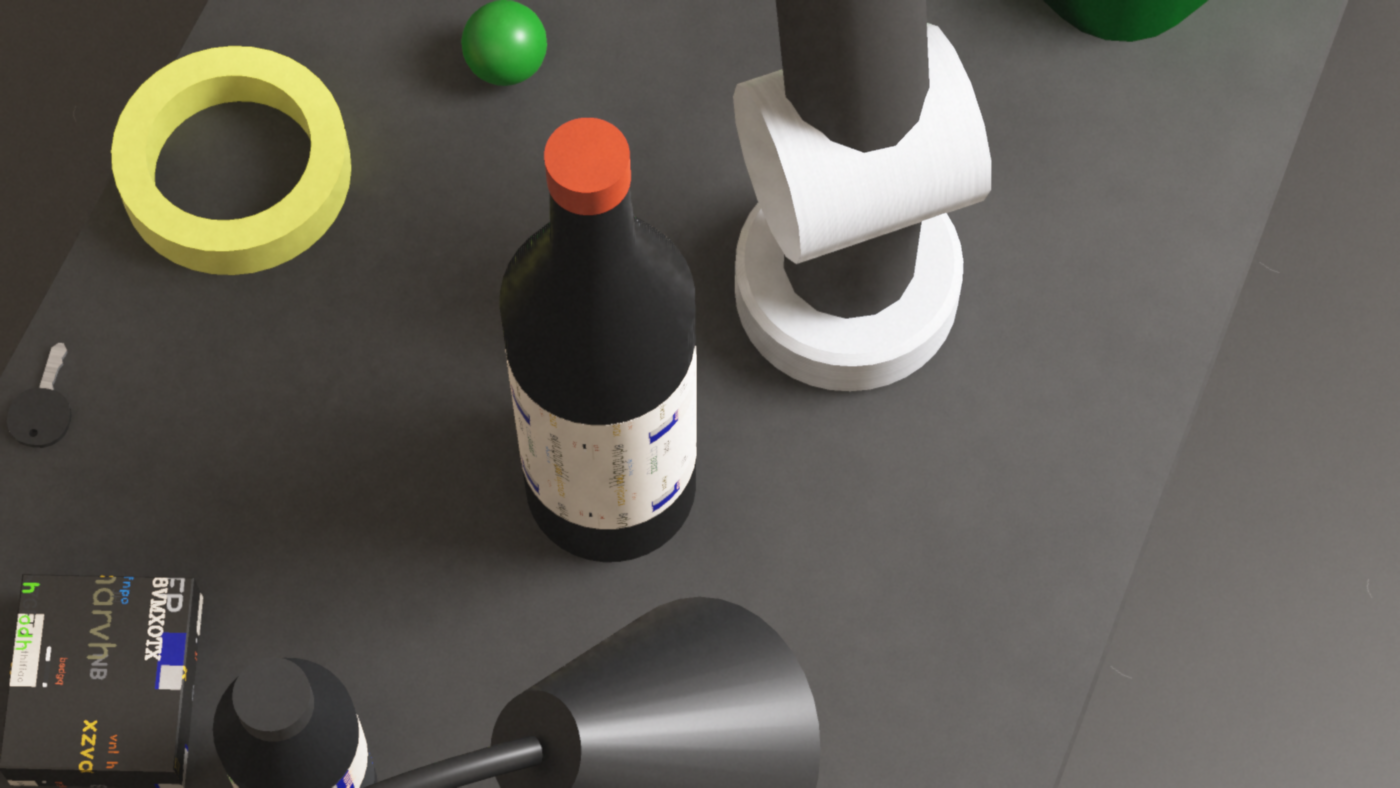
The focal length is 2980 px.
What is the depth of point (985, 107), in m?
1.401
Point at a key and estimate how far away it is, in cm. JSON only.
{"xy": [41, 408], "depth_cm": 133.4}
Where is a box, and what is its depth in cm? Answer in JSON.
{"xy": [101, 681], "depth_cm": 125.7}
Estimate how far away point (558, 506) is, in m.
1.263
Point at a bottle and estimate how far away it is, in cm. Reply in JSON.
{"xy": [290, 729], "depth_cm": 114.7}
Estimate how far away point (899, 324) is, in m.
1.316
